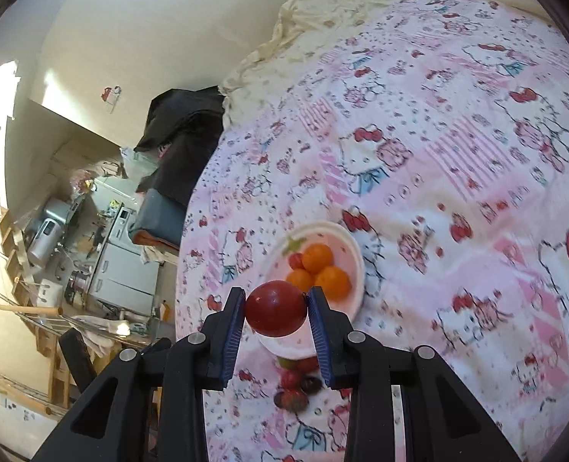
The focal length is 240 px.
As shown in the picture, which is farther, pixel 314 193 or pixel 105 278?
pixel 105 278

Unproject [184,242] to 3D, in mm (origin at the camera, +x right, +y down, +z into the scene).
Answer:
(-267, 31, 588)

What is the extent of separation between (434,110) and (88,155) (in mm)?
3654

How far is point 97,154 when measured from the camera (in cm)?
233.3

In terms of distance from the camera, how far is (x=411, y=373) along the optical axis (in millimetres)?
61

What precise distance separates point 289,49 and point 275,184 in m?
0.918

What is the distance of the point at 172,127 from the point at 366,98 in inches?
41.51

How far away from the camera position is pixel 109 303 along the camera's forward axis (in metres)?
1.906

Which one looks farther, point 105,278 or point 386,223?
point 105,278

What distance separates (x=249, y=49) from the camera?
1172 mm

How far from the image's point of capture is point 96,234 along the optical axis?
2.419 metres

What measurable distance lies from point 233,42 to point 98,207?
286.1 centimetres

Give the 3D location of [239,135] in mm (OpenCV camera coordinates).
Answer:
(-163, -349, 801)

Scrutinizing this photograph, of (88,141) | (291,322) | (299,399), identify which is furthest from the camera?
(88,141)

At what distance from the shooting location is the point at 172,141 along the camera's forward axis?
1085mm

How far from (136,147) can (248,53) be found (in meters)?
0.913

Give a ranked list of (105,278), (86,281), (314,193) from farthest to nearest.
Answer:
(105,278)
(86,281)
(314,193)

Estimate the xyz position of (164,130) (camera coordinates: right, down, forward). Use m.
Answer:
(-0.644, -0.547, 1.075)

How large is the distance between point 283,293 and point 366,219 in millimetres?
209

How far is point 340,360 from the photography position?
0.069m

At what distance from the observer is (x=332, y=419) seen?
0.652ft

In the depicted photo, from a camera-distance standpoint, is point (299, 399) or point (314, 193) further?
point (314, 193)

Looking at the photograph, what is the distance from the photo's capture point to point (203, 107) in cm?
108.7
